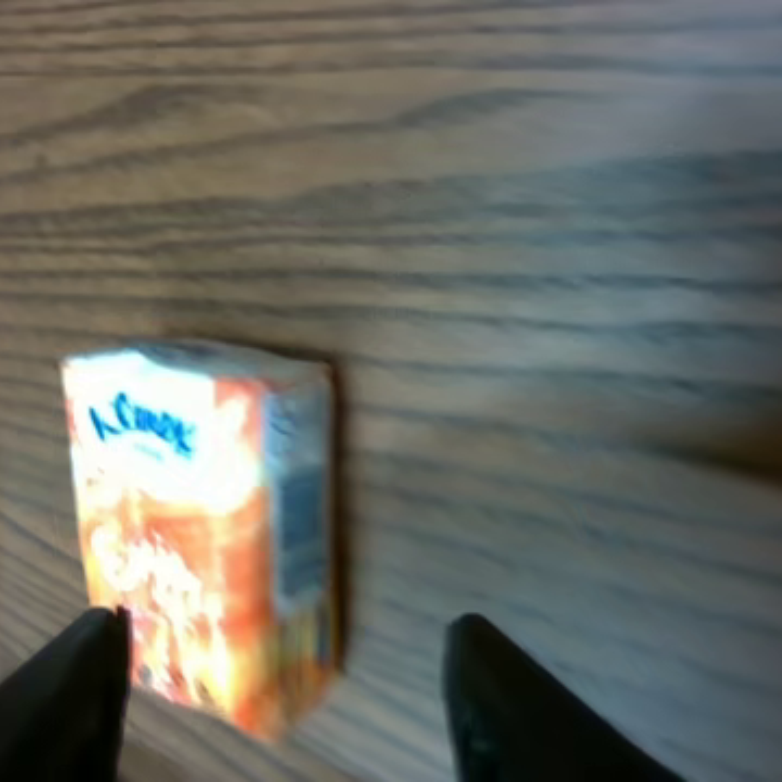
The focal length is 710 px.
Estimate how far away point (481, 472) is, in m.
0.131
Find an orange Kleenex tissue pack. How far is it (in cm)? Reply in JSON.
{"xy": [200, 415], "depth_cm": 12.8}
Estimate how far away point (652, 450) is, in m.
0.115
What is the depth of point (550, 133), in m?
0.115
